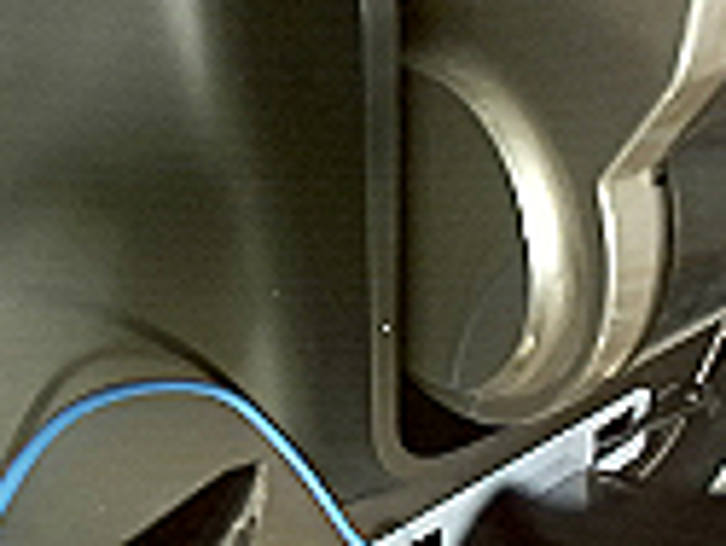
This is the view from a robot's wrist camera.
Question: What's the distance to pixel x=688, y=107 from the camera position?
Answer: 0.104 metres

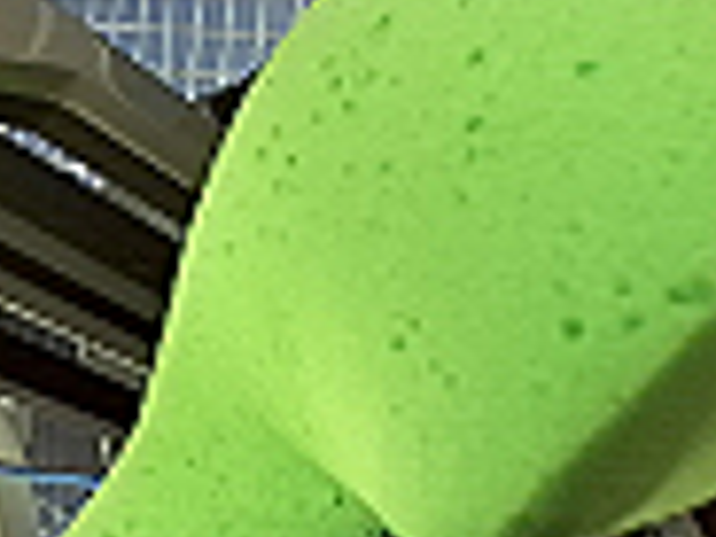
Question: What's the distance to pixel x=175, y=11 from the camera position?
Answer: 0.900 metres

